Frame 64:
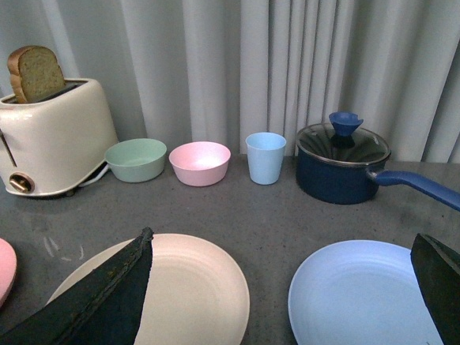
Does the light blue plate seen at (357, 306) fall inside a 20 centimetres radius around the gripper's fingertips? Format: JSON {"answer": false}
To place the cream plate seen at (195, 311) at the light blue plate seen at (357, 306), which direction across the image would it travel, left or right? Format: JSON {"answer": "right"}
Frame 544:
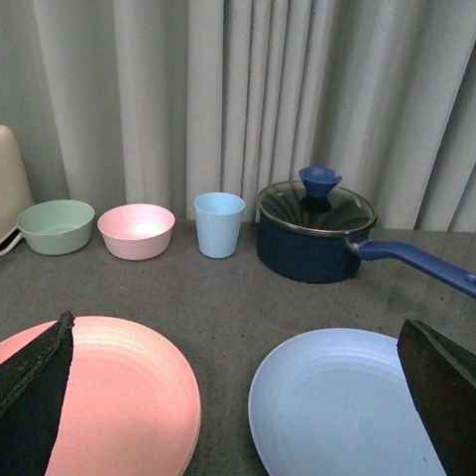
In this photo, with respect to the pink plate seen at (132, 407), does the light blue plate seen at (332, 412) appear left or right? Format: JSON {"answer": "right"}
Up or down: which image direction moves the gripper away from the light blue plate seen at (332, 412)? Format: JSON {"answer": "up"}
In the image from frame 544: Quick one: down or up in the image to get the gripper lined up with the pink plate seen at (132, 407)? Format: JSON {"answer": "down"}
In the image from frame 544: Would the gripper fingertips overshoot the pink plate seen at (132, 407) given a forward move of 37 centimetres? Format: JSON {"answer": true}
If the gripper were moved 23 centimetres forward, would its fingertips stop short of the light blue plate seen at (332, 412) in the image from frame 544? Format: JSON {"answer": false}
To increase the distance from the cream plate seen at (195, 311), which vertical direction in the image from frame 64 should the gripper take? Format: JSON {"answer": "up"}
